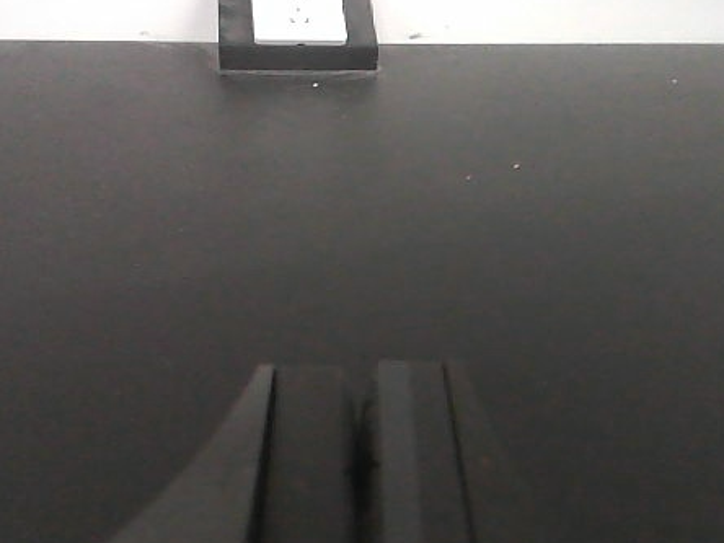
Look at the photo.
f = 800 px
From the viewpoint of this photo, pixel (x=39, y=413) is 0.34 meters away.
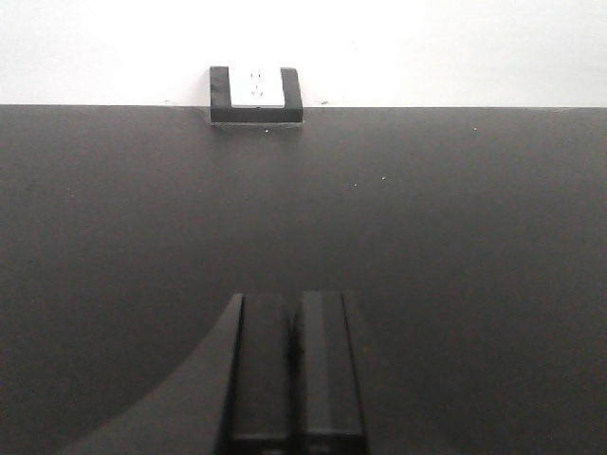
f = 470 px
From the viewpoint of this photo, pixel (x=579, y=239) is 0.48 meters away.
